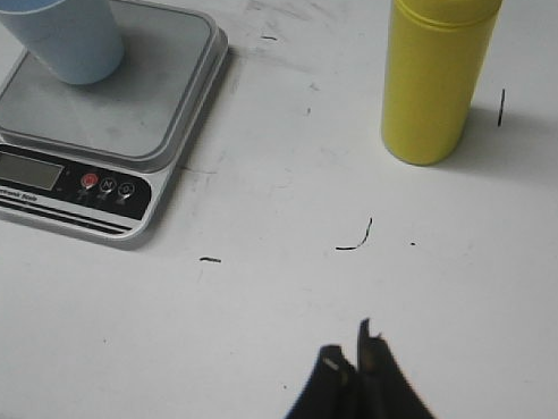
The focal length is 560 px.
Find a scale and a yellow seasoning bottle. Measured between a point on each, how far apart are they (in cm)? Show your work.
Scale: pixel (82, 158), depth ≈ 41.9 cm
Yellow seasoning bottle: pixel (442, 13), depth ≈ 29.5 cm
Gap across the image ≈ 25.4 cm
Depth gap = 41.9 − 29.5 = 12.4 cm
Total distance = √(gap across the image² + depth gap²) = √(25.4² + 12.4²) = 28.3 cm
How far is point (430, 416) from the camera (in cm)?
8.5
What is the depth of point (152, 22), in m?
0.45
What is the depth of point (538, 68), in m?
0.48
